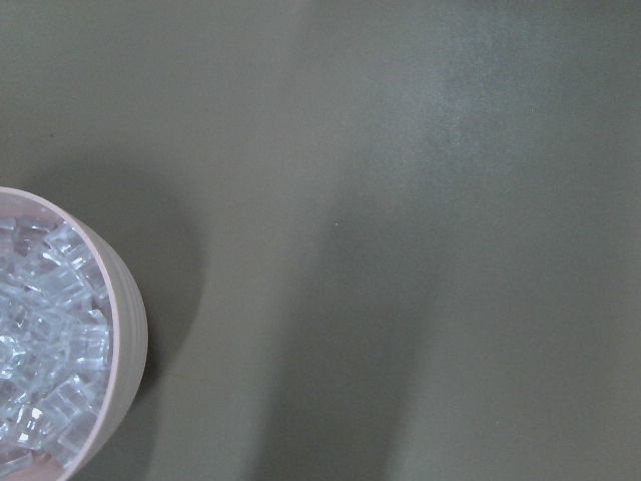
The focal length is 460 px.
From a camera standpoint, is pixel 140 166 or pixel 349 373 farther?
pixel 140 166

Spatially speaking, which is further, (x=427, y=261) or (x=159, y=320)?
(x=159, y=320)

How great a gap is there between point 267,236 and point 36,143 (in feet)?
0.75

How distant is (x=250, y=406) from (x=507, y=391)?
18.0 centimetres

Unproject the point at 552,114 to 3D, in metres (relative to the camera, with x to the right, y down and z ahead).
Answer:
(0.167, -0.090, 0.335)

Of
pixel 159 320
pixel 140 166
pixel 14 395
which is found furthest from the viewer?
pixel 140 166

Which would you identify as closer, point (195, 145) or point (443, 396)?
point (443, 396)

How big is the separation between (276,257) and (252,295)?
1.34 inches

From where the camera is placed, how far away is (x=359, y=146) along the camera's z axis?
13.99 inches

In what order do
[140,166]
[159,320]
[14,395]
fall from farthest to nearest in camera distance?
[140,166] → [159,320] → [14,395]

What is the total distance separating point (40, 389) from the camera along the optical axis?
30.2 centimetres

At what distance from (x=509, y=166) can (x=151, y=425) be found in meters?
0.33

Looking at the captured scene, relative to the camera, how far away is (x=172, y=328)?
14.12 inches

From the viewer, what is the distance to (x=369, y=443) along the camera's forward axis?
1.055 feet

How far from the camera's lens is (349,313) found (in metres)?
0.34

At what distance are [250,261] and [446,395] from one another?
0.17 m

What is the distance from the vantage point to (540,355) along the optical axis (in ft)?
1.02

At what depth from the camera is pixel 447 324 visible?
0.33 meters

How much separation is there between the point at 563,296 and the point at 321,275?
0.552ft

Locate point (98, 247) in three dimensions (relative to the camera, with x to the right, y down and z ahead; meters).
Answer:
(-0.134, 0.005, 0.279)

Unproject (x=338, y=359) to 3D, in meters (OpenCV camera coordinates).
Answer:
(0.012, 0.087, 0.334)

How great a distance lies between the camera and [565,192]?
1.066ft

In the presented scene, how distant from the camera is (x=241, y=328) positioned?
34.9cm
